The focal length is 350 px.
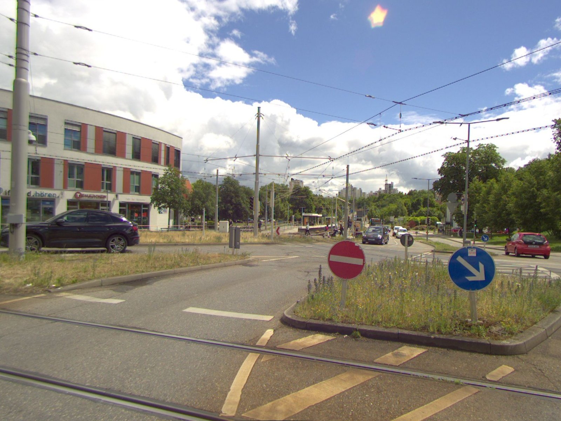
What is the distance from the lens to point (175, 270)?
961 cm

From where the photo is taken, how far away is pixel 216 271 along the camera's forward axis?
10.1 meters

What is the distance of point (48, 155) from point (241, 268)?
33.0 m

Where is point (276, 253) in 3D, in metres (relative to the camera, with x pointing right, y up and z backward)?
(-0.20, -1.97, -16.50)

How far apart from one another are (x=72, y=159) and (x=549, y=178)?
46195 mm

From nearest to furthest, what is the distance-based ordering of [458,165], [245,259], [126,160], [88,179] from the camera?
[245,259], [88,179], [126,160], [458,165]

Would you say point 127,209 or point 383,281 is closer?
point 383,281

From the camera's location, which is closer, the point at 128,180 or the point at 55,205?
the point at 55,205

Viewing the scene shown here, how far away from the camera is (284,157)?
96.5 ft

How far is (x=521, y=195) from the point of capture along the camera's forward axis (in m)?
38.0

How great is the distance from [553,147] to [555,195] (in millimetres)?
22463

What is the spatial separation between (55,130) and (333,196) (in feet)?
119

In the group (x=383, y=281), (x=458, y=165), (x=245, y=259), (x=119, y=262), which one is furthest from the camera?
(x=458, y=165)

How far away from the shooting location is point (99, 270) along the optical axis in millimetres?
8675

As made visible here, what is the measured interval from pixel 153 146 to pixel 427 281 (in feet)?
145

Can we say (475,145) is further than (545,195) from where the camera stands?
Yes

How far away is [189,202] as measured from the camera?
51.5 m

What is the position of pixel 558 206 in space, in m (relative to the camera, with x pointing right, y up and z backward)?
(24.73, 0.32, -31.00)

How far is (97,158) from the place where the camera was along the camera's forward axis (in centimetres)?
3825

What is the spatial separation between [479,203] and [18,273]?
61565mm

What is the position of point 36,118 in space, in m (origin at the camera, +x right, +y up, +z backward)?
(-23.91, 8.64, -33.71)

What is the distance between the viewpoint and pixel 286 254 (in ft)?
52.4

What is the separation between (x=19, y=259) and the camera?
912 cm
